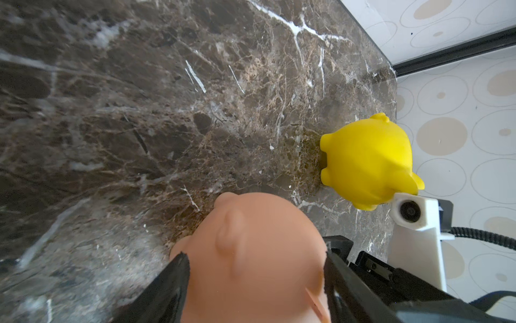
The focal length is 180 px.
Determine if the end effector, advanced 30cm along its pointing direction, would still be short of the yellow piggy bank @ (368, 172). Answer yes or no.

No

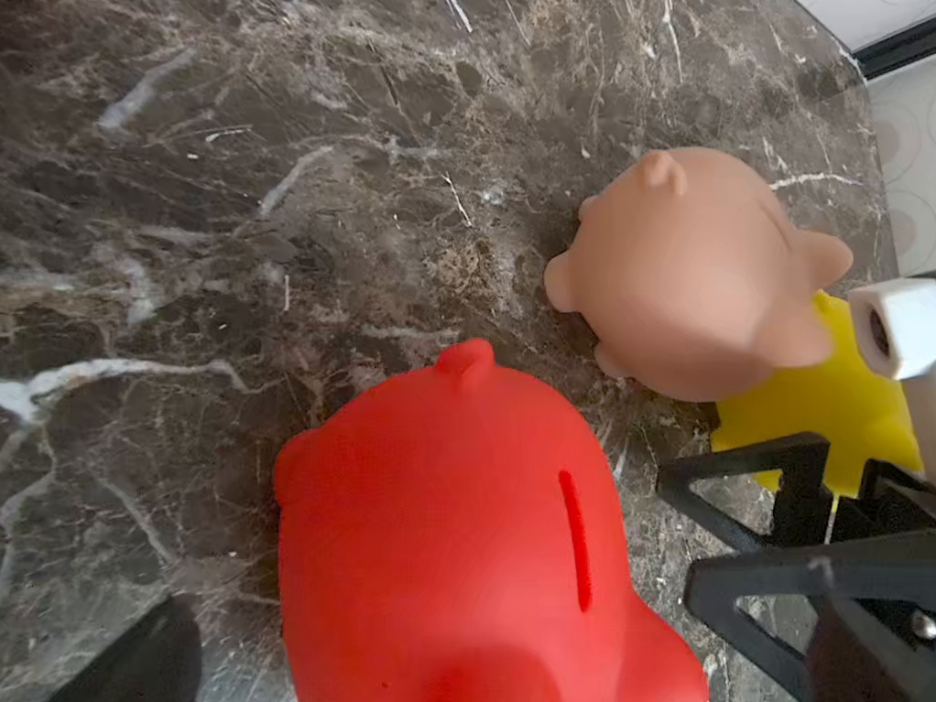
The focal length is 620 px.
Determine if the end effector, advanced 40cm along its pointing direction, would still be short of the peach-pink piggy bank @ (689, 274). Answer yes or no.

No

